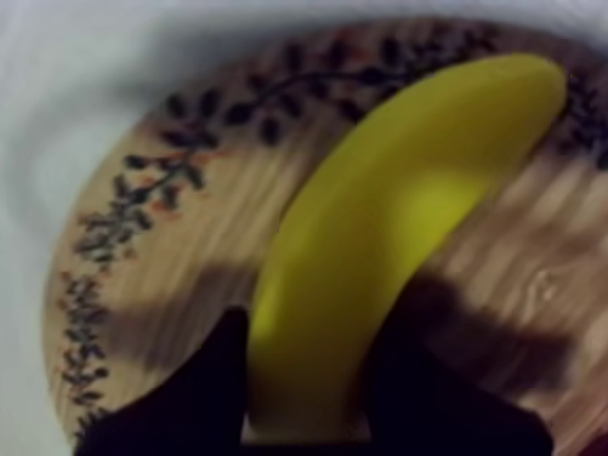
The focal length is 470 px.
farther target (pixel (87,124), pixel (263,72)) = Pixel (87,124).
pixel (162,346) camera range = 169 millimeters.
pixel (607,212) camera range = 126 millimeters.
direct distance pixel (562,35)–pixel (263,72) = 93 millimeters.
